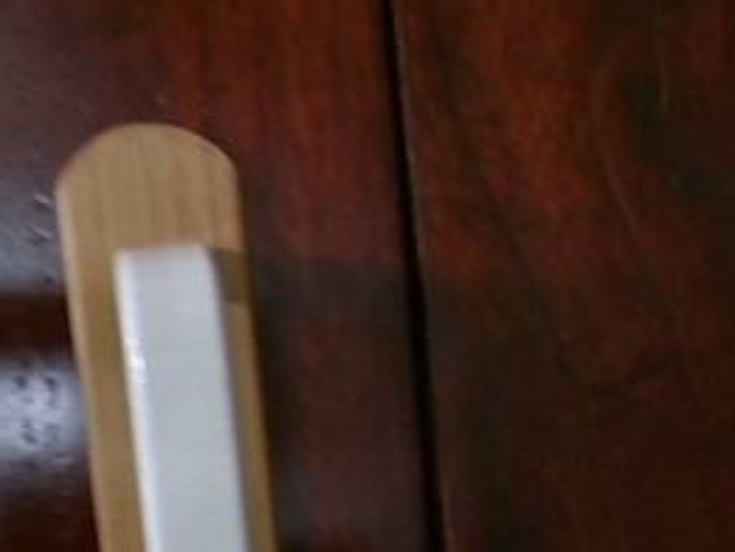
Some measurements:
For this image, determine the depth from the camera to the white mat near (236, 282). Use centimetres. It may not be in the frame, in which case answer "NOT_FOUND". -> NOT_FOUND
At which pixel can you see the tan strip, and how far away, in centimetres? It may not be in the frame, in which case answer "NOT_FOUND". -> (116, 201), 18 cm
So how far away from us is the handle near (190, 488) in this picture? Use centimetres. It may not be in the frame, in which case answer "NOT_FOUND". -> 15 cm
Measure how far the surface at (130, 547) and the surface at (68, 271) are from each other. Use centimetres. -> 5 cm
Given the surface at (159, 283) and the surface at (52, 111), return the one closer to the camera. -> the surface at (159, 283)
